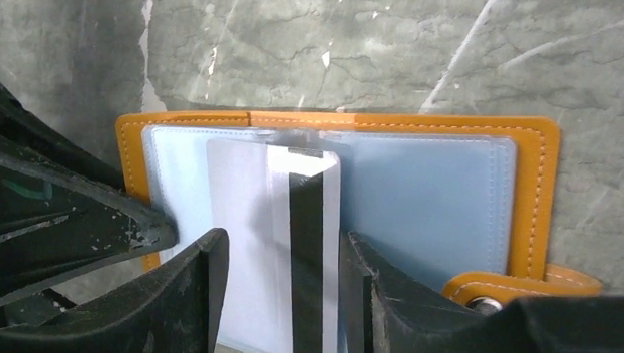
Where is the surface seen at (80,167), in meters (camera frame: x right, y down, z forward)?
(-0.097, -0.004, 0.179)

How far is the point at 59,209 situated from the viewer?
0.16 meters

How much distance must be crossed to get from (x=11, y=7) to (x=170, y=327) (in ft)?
0.72

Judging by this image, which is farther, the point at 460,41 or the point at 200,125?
the point at 200,125

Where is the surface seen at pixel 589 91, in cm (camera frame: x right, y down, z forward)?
(7.2, -2.2, 11.5)

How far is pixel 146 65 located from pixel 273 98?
0.213 ft

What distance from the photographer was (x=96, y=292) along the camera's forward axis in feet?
0.79

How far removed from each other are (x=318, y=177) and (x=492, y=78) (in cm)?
5.9

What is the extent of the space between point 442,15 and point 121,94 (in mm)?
142

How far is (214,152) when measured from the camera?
16.0cm

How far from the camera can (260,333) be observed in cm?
17.3

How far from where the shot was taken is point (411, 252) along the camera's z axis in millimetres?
141

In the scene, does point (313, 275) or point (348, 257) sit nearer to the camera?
point (348, 257)

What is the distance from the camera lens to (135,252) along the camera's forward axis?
174 mm

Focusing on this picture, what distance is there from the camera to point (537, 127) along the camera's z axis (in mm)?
122

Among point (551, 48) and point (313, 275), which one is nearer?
point (551, 48)

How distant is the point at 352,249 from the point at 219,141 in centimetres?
6.6

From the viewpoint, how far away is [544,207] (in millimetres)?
124

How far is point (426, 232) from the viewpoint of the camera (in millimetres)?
138

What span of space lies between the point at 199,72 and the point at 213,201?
52 millimetres

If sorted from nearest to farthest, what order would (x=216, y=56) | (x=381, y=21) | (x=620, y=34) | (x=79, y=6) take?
(x=620, y=34) → (x=381, y=21) → (x=216, y=56) → (x=79, y=6)

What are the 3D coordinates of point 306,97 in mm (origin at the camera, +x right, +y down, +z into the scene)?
(-2, -27, 153)

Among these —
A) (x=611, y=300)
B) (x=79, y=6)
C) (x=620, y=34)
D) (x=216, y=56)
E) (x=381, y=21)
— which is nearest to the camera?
(x=611, y=300)
